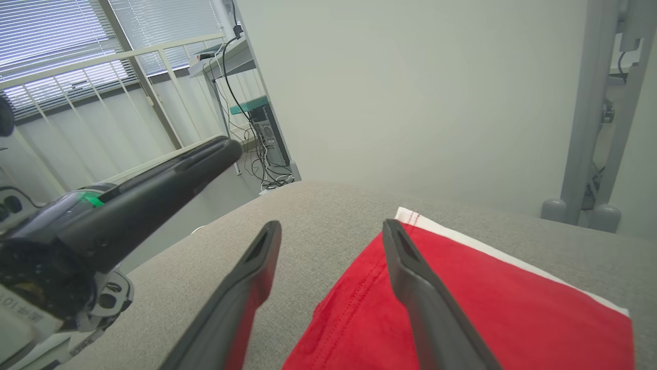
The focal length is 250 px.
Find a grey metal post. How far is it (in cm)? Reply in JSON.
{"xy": [601, 16], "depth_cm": 32.9}
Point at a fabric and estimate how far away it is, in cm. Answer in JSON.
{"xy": [331, 215], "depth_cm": 39.8}
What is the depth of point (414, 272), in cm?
7.8
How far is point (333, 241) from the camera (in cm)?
32.7
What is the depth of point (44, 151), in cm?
177.0
